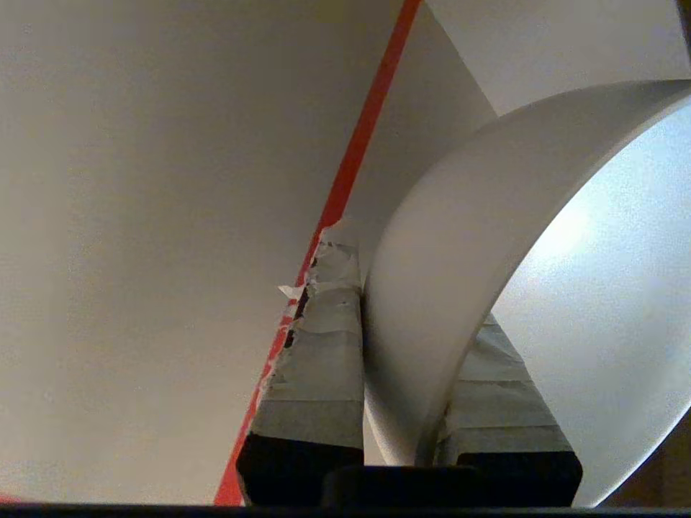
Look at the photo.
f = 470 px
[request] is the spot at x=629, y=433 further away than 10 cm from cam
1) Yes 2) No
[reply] 1
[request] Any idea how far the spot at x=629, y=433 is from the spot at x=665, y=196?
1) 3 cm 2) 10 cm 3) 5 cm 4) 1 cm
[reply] 2
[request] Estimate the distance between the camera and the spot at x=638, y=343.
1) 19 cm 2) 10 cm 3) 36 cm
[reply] 1
